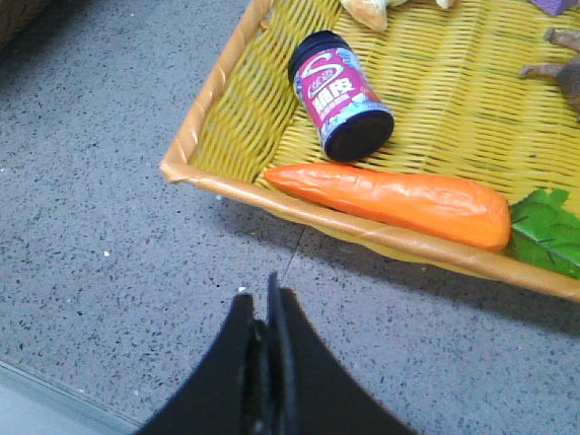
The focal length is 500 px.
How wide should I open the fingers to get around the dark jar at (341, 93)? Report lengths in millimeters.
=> around 42 millimeters
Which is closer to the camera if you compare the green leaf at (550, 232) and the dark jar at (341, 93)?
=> the green leaf
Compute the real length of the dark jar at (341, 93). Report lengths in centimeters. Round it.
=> around 9 centimeters
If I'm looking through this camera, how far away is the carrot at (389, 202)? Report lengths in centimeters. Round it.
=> around 28 centimeters
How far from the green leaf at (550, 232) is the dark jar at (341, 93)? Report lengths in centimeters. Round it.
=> around 14 centimeters
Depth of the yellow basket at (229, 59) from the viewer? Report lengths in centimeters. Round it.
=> around 32 centimeters
